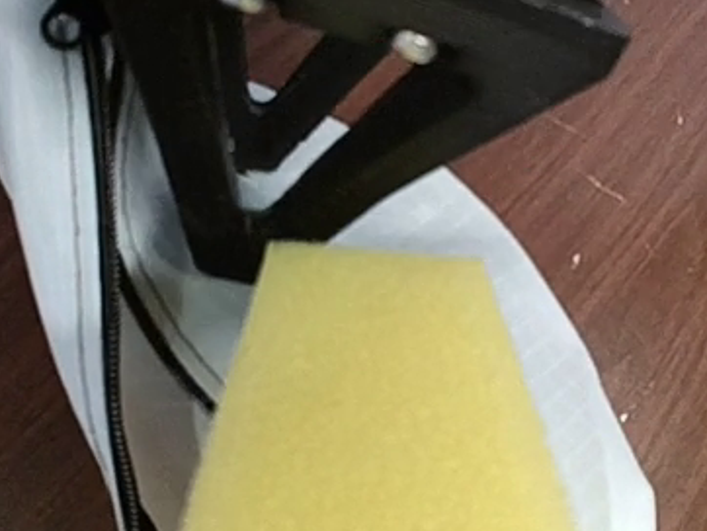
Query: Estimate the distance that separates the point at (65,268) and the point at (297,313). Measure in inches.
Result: It comes to 2 inches.
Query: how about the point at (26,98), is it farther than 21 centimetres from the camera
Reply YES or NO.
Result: NO
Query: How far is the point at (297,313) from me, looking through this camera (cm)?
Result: Its depth is about 7 centimetres.
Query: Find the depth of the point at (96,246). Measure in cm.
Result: The camera is 10 centimetres from the point at (96,246).
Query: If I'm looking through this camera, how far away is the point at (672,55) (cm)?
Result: Approximately 25 centimetres.
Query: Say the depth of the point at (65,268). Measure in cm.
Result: That's 10 centimetres.
